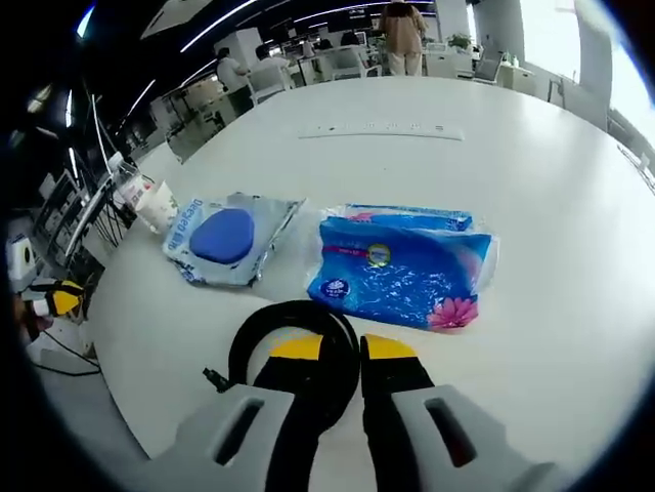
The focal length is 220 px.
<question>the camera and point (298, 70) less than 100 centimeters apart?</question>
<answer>No.</answer>
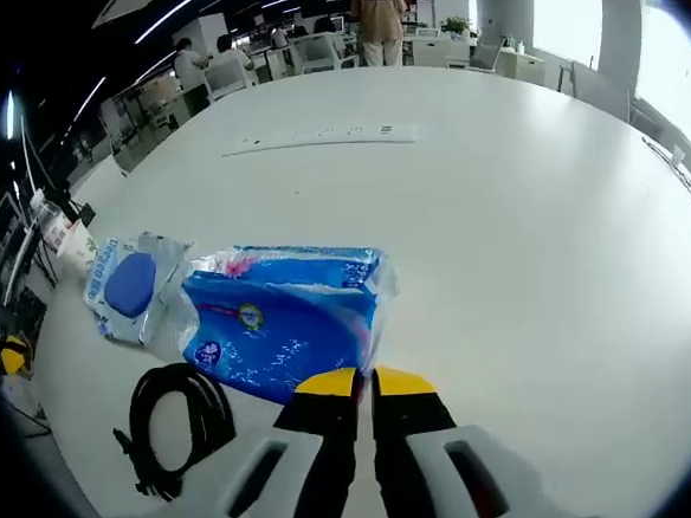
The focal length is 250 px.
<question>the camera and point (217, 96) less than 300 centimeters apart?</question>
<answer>Yes.</answer>
